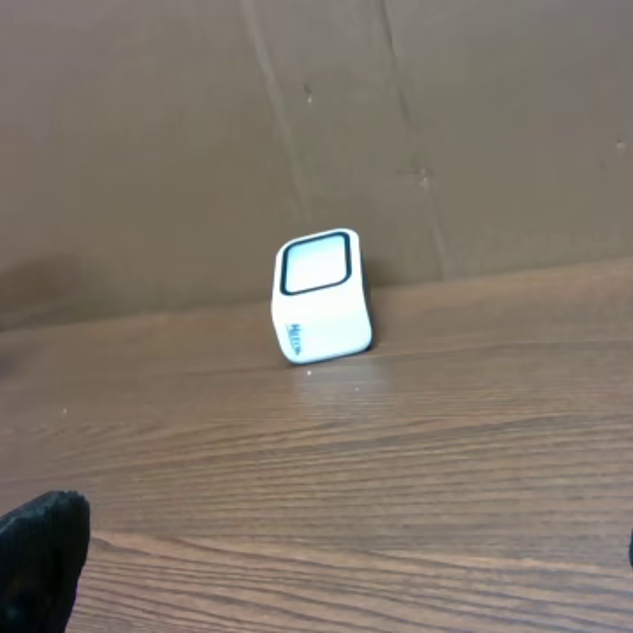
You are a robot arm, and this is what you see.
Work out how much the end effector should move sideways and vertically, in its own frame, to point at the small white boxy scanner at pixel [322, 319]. 4.0 centimetres to the left / 15.4 centimetres down
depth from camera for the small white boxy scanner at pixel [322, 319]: 53.2 centimetres
